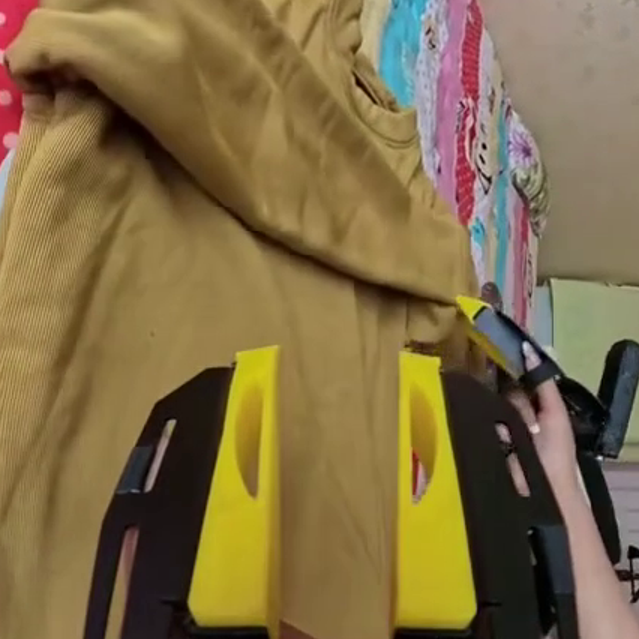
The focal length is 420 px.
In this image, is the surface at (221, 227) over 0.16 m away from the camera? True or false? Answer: True.
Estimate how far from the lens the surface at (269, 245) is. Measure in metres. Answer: 0.39 m or so.
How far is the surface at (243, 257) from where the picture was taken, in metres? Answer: Its depth is about 0.36 m.
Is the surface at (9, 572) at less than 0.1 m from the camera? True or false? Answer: False.
